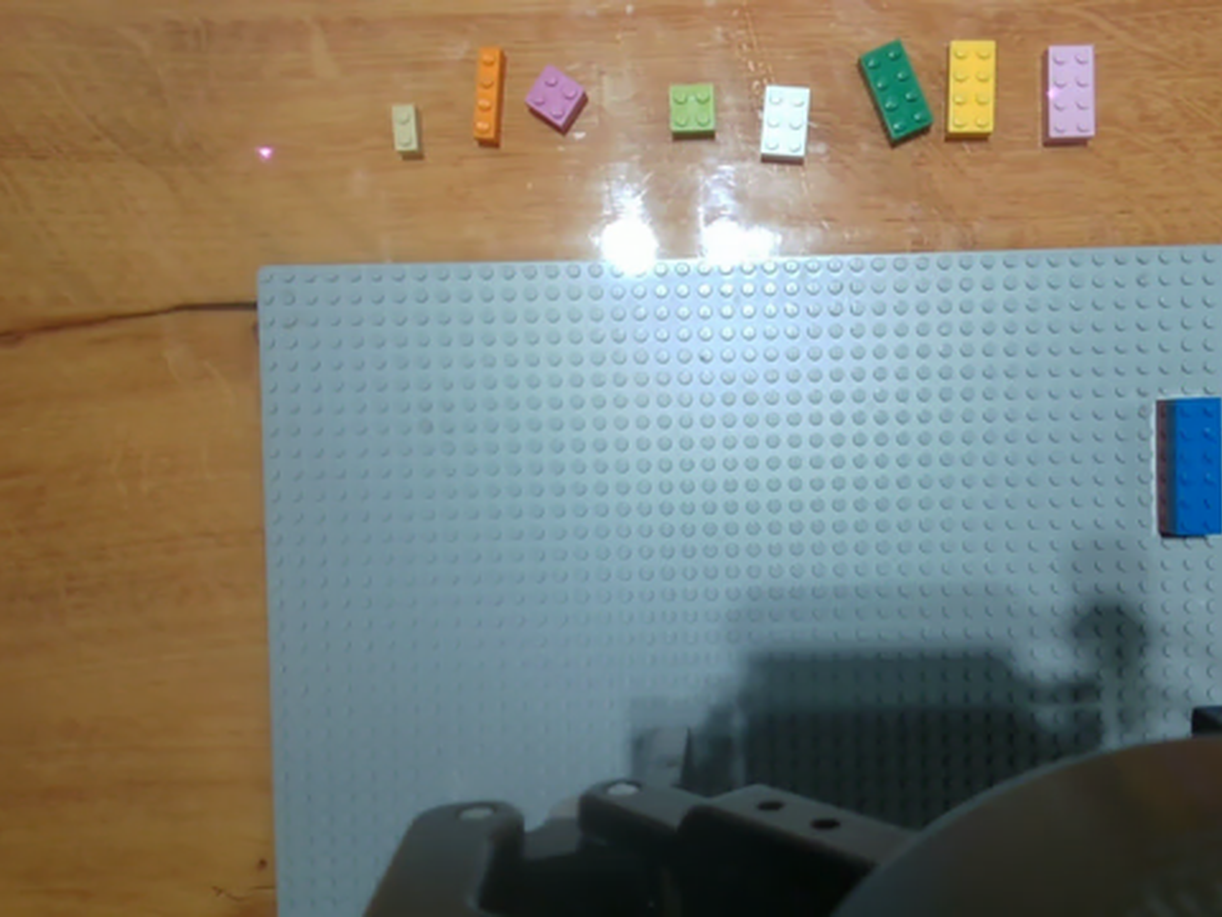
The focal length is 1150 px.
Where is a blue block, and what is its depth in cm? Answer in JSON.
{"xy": [1190, 416], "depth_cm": 40.5}
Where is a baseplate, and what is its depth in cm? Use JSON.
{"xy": [731, 500], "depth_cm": 42.4}
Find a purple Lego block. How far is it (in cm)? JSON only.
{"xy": [556, 100], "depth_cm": 41.3}
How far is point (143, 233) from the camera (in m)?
0.425
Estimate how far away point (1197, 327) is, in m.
0.422
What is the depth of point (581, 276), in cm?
42.3
